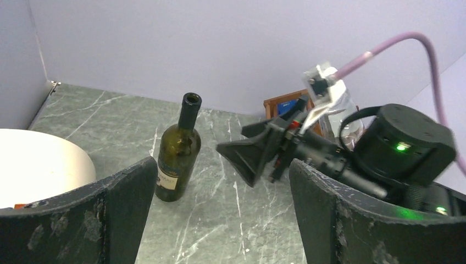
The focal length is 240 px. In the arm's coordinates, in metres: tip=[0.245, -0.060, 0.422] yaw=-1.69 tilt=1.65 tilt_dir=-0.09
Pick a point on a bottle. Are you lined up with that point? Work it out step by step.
Bottle: pixel (180, 141)
Where the gripper would land, going straight down: below the picture
Gap right in the picture ≈ -0.020 m
Gap up in the picture ≈ 0.185 m
Picture right, in the arm's axes = (cos(yaw), sin(yaw)) = (cos(-1.69), sin(-1.69)) = (-0.119, -0.993)
Picture up, in the arm's axes = (-sin(yaw), cos(yaw)) = (0.993, -0.119)
Move = gap right * picture right + gap up * picture up = -0.020 * (-0.119, -0.993) + 0.185 * (0.993, -0.119) = (0.186, -0.002) m
New position = tip + move = (0.245, -0.060) + (0.186, -0.002) = (0.431, -0.062) m
Distance to move = sqrt(0.186^2 + (-0.002)^2) = 0.186 m
Lined up (within 0.02 m)? 0.186 >= 0.02, so no
